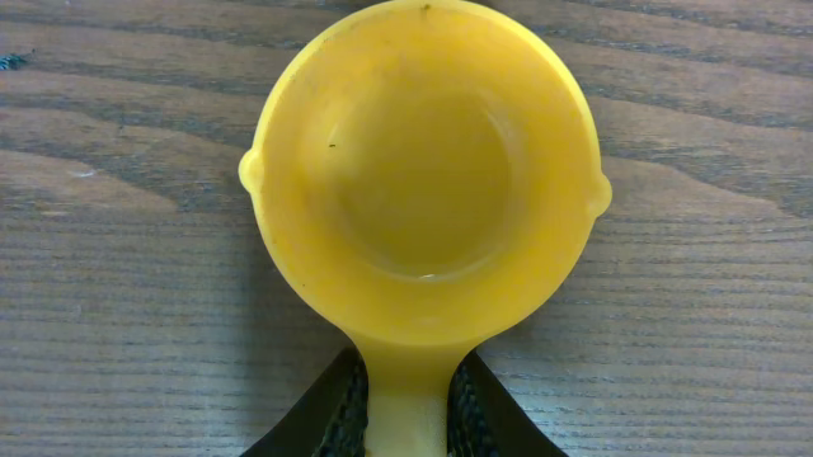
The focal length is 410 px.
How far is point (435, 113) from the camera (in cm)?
9.7
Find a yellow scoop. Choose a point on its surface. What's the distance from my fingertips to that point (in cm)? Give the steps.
Where the fingertips would meet: at (405, 374), depth ≈ 9.5 cm
Yellow scoop: at (424, 182), depth ≈ 10.0 cm
Ahead = object depth - fingertip depth = 10.0 - 9.5 = 0.5 cm
Right of the fingertips ≈ 0.5 cm
Down from the fingertips ≈ -4.5 cm
Total distance = sqrt(ahead^2 + right^2 + down^2) = sqrt(0.5^2 + 0.5^2 + (-4.5)^2) = 4.6 cm
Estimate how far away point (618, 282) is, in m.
0.112
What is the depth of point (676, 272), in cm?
11.2
